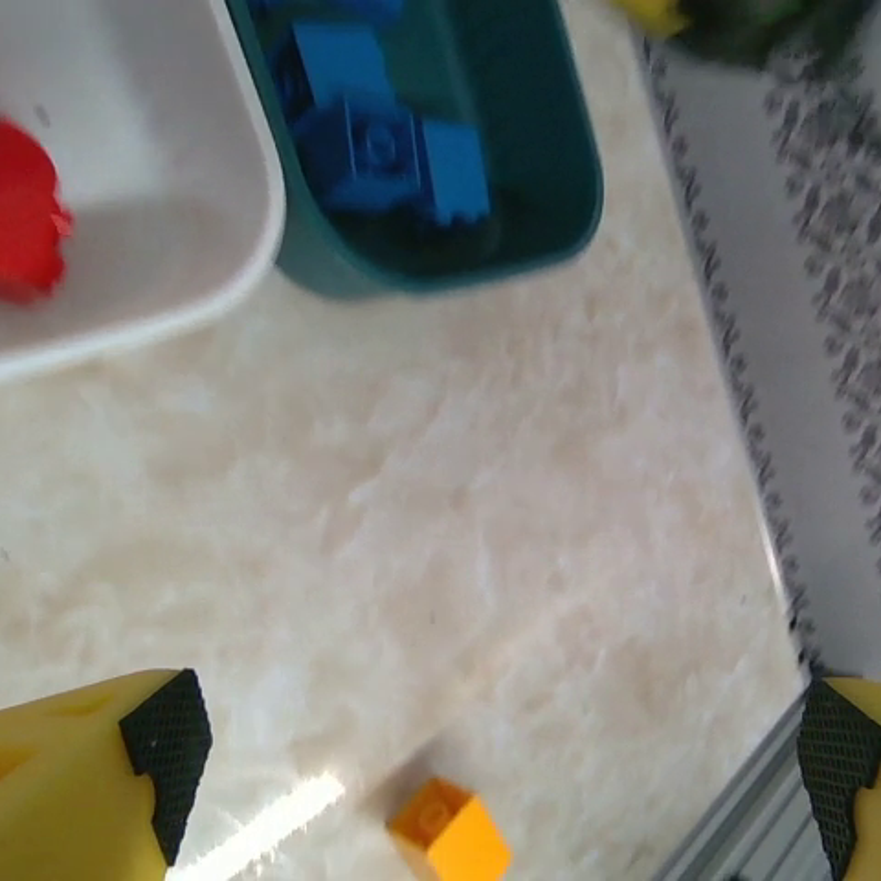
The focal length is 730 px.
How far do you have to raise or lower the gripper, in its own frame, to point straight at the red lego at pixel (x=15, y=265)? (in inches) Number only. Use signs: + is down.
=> -1.1
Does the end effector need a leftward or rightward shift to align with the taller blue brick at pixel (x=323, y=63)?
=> left
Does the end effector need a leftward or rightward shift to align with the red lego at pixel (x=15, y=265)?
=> left
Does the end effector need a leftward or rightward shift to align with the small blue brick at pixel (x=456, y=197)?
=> left
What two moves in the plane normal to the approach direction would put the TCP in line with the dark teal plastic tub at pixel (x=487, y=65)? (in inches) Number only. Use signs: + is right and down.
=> -0.3, -3.4
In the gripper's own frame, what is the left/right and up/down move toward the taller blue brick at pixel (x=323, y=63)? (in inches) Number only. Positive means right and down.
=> -2.8, -3.3
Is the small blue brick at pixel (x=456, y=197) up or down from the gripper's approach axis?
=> up
